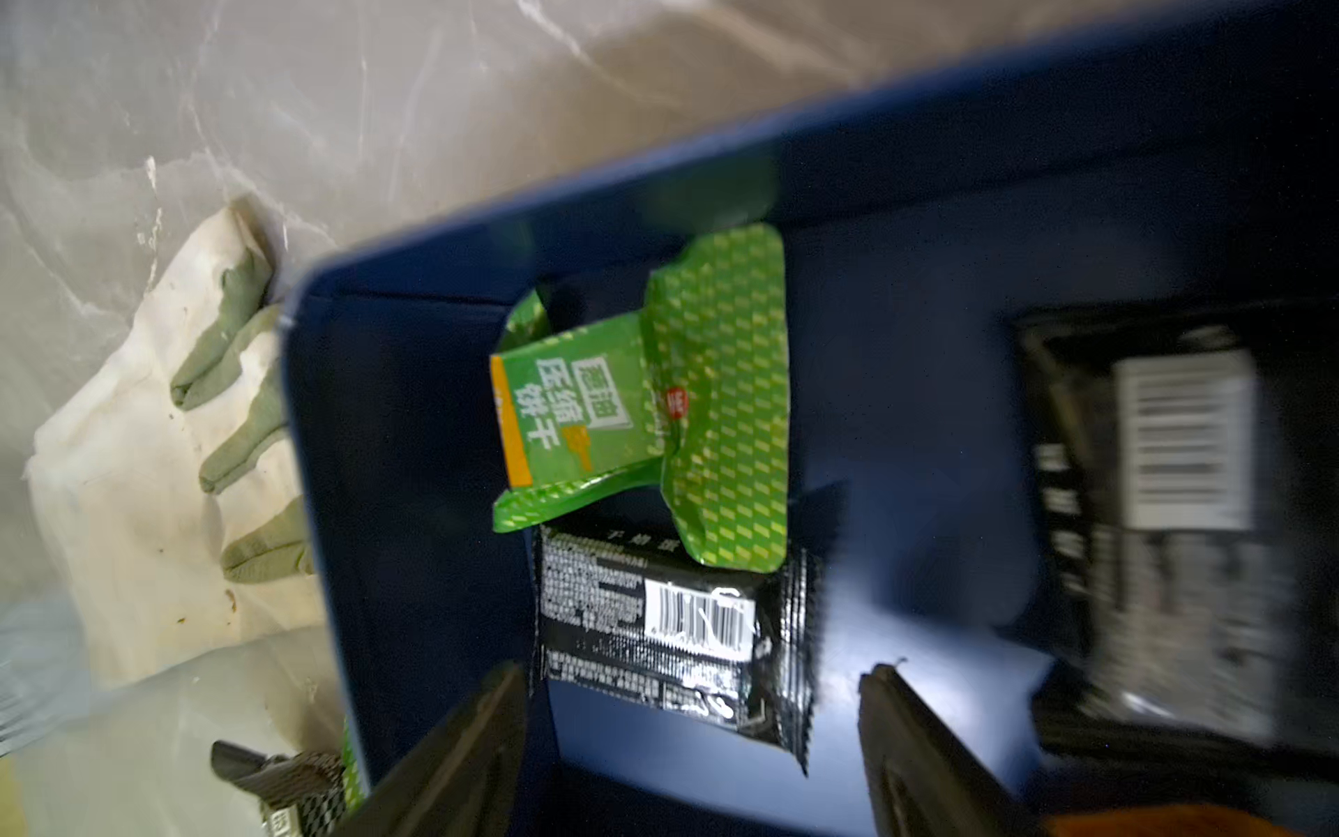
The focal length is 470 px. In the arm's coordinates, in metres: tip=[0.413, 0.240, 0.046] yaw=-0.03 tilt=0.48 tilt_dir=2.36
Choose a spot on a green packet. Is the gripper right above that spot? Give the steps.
Green packet: at (580, 427)
Going straight down, the gripper lands at: (709, 634)
Error right in the picture ≈ -0.029 m
Error up in the picture ≈ 0.047 m
Picture right, in the arm's axes = (cos(yaw), sin(yaw)) = (cos(-0.03), sin(-0.03)) = (1.000, -0.030)
Picture up, in the arm's axes = (-sin(yaw), cos(yaw)) = (0.030, 1.000)
Move = error right × picture right + error up × picture up = -0.029 × (1.000, -0.030) + 0.047 × (0.030, 1.000) = (-0.028, 0.048) m
New position = tip + move = (0.413, 0.240) + (-0.028, 0.048) = (0.385, 0.288) m
Length of the move = √((-0.028)² + 0.048²) = 0.056 m
Lined up (within 0.02 m)? 0.056 ≥ 0.02, so no
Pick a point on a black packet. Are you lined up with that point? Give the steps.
Black packet: at (674, 636)
Going straight down, the gripper lands at: (709, 634)
Error right in the picture ≈ -0.009 m
Error up in the picture ≈ -0.002 m
Picture right, in the arm's axes = (cos(yaw), sin(yaw)) = (cos(-0.03), sin(-0.03)) = (1.000, -0.030)
Picture up, in the arm's axes = (-sin(yaw), cos(yaw)) = (0.030, 1.000)
Move = error right × picture right + error up × picture up = -0.009 × (1.000, -0.030) + (-0.002) × (0.030, 1.000) = (-0.009, -0.002) m
New position = tip + move = (0.413, 0.240) + (-0.009, -0.002) = (0.404, 0.238) m
Length of the move = √((-0.009)² + (-0.002)²) = 0.009 m
Lined up (within 0.02 m)? 0.009 < 0.02, so yes
